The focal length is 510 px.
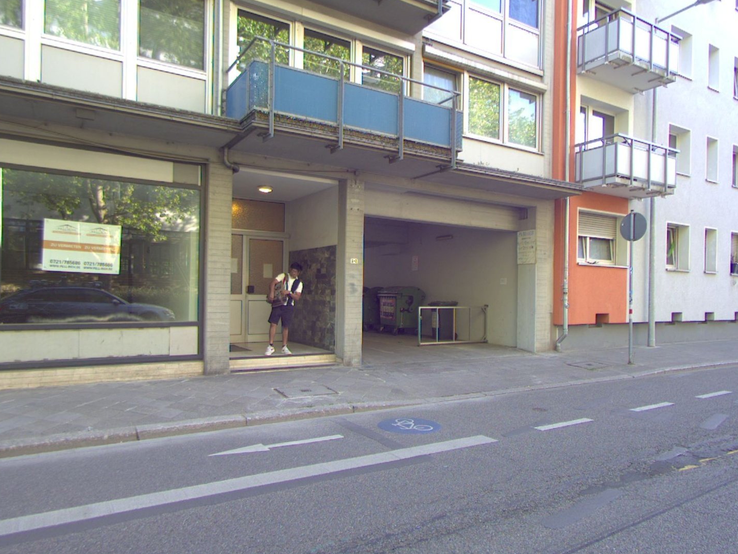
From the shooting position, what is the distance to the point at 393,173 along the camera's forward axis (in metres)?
10.1

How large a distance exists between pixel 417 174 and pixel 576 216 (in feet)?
18.2

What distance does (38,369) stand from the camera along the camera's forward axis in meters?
6.81

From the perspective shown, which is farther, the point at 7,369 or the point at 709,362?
the point at 709,362

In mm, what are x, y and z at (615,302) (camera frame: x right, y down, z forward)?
(6524, 653, 13821)

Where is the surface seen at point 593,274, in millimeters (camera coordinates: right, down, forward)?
(5744, -55, 13320)

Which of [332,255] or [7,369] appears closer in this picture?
[7,369]

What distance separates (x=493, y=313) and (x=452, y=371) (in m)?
4.77

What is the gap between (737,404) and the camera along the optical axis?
725 centimetres

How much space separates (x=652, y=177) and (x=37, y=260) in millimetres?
13152

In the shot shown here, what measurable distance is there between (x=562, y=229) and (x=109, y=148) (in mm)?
9931

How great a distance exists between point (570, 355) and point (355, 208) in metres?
5.89

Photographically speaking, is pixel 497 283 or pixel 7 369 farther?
pixel 497 283

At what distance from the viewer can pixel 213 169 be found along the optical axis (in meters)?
8.06

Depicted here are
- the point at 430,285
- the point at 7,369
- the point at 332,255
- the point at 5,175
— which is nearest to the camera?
the point at 7,369

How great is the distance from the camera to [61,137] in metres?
7.07

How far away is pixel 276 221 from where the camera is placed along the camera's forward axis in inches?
455

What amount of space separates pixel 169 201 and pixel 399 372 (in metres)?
5.38

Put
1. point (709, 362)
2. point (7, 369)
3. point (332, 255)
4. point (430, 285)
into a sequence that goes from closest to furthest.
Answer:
point (7, 369)
point (332, 255)
point (709, 362)
point (430, 285)

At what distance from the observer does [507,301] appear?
13158 mm

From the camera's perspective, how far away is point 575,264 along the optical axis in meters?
12.9

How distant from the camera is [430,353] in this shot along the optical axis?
35.3 feet

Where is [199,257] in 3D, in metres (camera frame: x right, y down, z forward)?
(-2.76, -0.29, 8.11)
